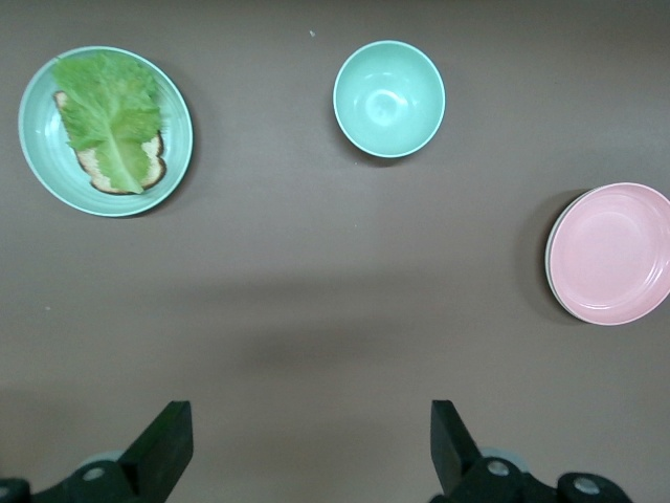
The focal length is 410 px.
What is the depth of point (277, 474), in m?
0.580
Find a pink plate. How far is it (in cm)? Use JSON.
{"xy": [608, 246], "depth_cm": 57.0}
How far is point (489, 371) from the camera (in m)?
0.587
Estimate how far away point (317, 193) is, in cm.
54.0
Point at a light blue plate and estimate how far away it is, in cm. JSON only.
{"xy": [52, 159], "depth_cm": 49.6}
